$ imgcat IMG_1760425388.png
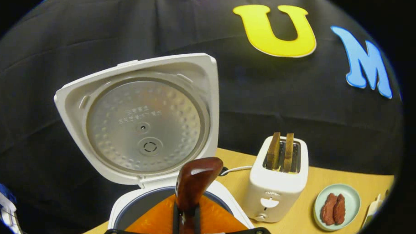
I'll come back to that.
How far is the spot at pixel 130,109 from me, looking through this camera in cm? 18.1
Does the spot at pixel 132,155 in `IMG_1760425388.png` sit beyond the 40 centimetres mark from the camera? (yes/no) No
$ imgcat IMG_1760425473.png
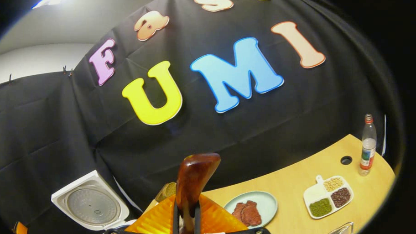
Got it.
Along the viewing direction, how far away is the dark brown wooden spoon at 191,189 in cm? 9.2
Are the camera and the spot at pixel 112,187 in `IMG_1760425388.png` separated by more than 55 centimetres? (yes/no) Yes
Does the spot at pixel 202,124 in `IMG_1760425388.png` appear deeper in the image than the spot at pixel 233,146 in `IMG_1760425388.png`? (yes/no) No
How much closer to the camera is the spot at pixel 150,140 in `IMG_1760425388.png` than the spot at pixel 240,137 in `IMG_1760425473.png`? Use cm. 48.0
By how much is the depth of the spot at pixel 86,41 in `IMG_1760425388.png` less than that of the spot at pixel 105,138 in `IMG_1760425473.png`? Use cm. 30.1
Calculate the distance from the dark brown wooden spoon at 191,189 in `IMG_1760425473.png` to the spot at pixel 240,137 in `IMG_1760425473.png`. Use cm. 62.4
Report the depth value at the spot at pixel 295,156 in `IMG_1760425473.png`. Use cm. 63.8
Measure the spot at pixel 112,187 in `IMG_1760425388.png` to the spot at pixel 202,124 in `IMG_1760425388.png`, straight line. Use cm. 93.7
